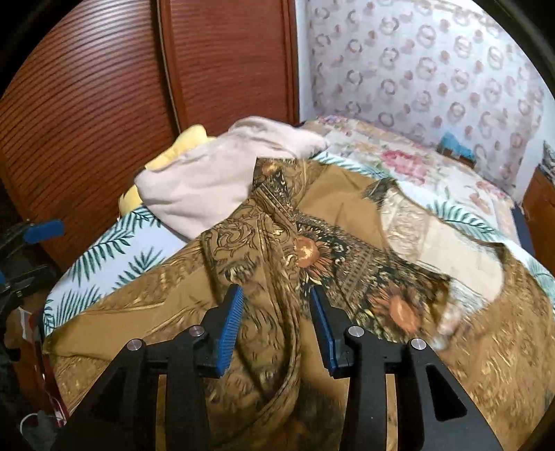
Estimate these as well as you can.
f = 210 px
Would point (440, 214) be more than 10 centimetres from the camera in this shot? yes
